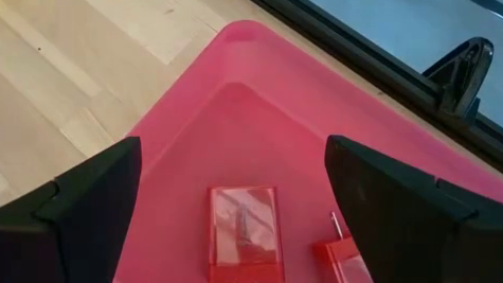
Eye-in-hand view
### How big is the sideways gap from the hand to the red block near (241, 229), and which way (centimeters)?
1.1 cm to the right

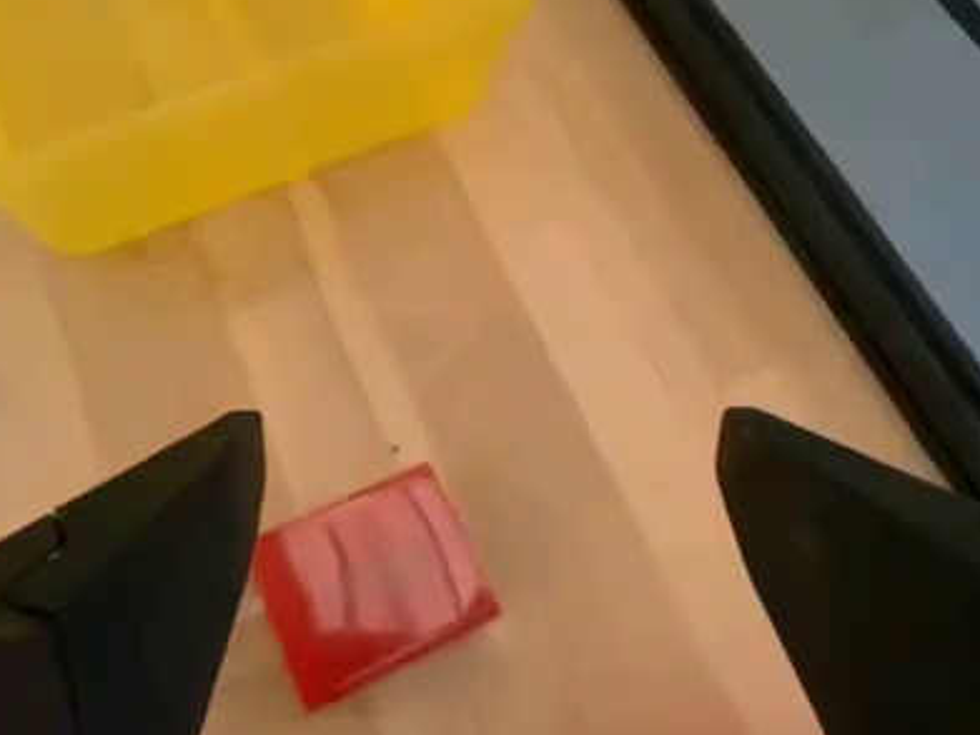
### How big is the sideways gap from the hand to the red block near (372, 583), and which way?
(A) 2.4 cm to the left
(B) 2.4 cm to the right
(A) 2.4 cm to the left

